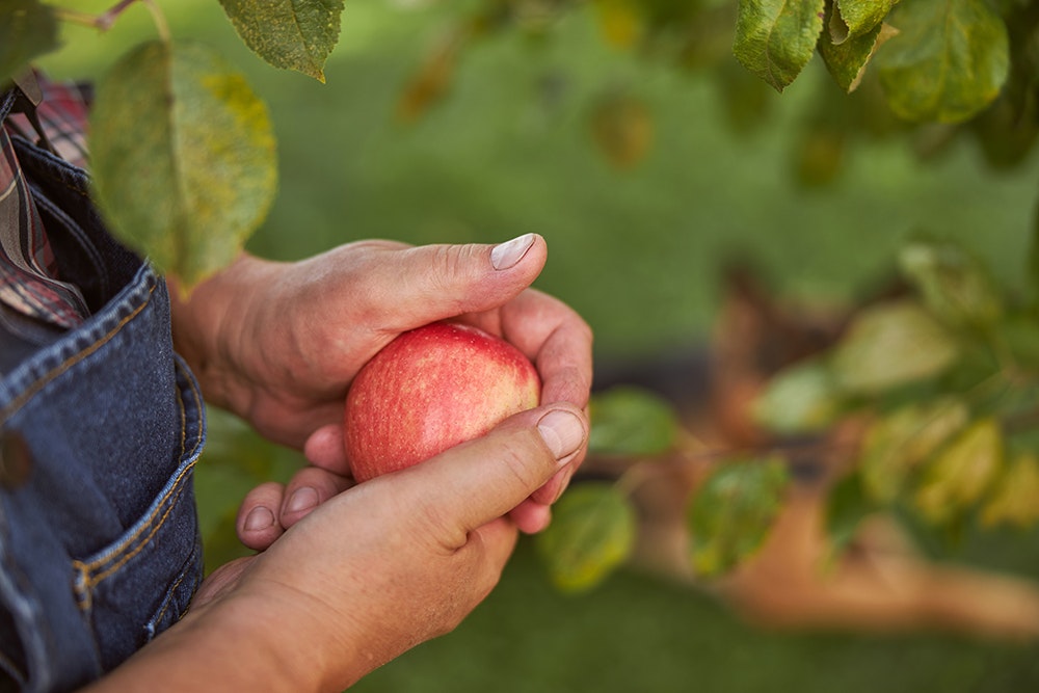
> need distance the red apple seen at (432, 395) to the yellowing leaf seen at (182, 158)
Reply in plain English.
The 3D distance between the red apple seen at (432, 395) and the yellowing leaf seen at (182, 158) comes to 183 millimeters.
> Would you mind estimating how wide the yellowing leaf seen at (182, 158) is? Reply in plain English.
The width of the yellowing leaf seen at (182, 158) is 53 millimeters.
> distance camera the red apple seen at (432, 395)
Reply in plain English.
The depth of the red apple seen at (432, 395) is 615 millimeters.
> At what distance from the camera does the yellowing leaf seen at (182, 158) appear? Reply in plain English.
From the viewpoint of this photo, the yellowing leaf seen at (182, 158) is 460 millimeters away.
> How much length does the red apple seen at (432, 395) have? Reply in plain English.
Physically, the red apple seen at (432, 395) is about 76 millimeters in length.
